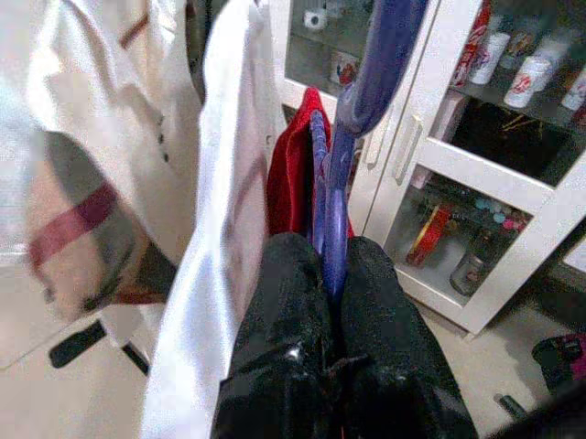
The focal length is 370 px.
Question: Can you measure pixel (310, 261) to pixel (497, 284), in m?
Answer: 0.928 m

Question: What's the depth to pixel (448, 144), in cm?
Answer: 76.0 cm

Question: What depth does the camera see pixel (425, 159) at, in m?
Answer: 0.793 m

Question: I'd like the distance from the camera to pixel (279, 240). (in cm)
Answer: 8.3 cm

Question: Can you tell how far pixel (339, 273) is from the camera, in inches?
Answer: 3.0 in

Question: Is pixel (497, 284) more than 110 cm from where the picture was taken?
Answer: No

